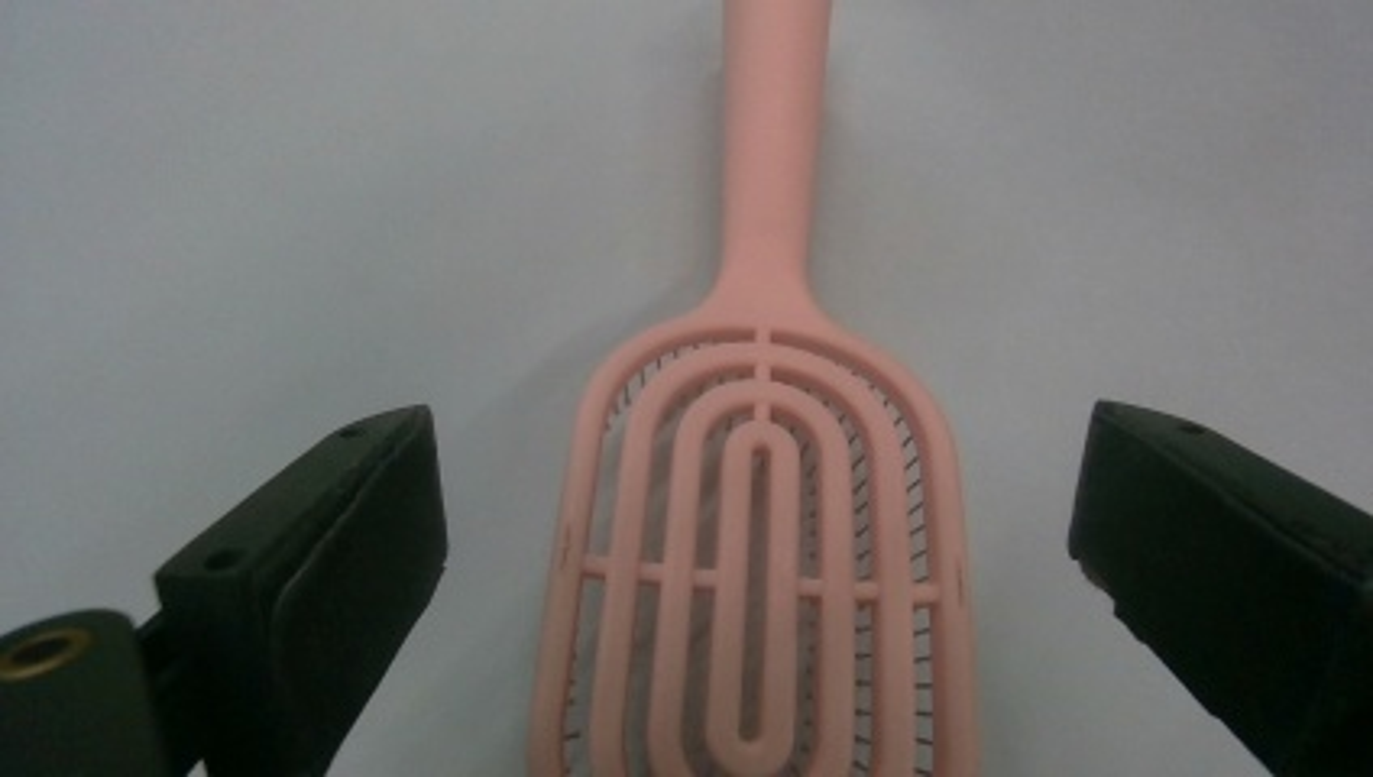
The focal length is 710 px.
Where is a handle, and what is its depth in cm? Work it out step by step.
Pixel: (778, 105)
Endpoints: (728, 148), (815, 151)
Apparent span = √((815 − 728)² + (151 − 148)²) = 87 px
Physical span ≈ 2.1 cm
Distance = focal length × physical span ÷ apparent span = 710 × 2.1 ÷ 87 = 17.1 cm
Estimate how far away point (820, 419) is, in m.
0.14
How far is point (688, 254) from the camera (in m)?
0.19
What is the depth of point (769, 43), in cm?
17.7
